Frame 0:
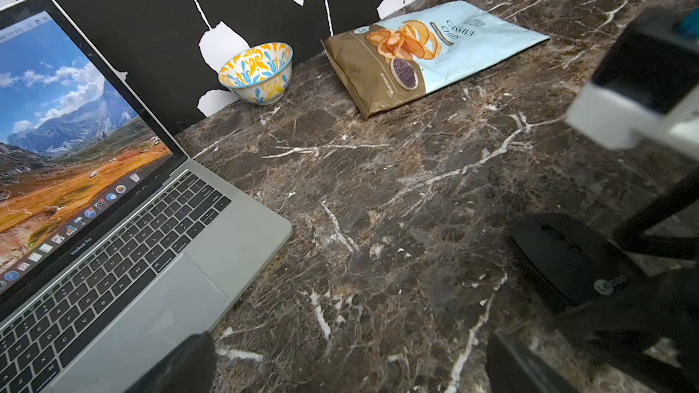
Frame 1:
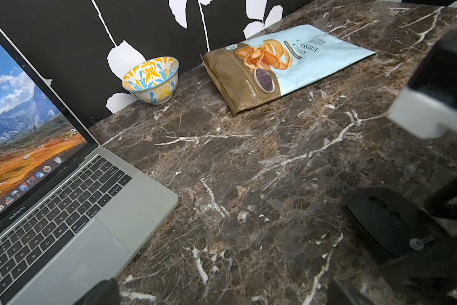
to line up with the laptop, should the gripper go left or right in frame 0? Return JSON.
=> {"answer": "left"}
